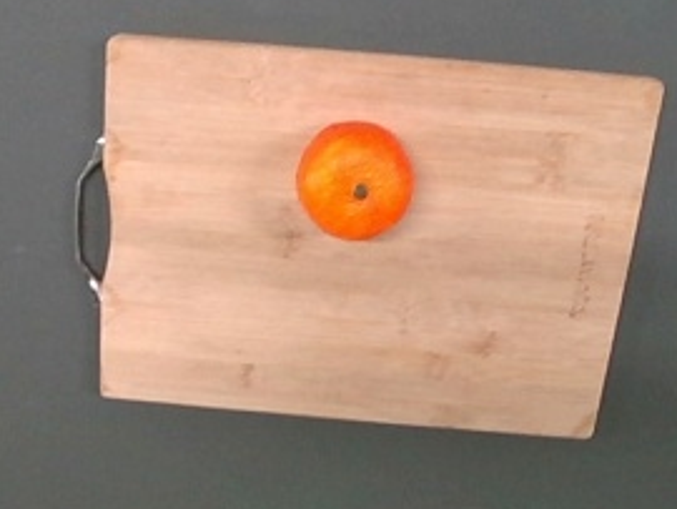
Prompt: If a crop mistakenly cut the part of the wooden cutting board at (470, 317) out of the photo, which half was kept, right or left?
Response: Left

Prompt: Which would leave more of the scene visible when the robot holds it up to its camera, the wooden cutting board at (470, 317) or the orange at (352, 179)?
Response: The orange

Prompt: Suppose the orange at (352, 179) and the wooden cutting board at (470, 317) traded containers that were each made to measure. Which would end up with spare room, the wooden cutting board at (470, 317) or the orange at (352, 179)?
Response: The orange

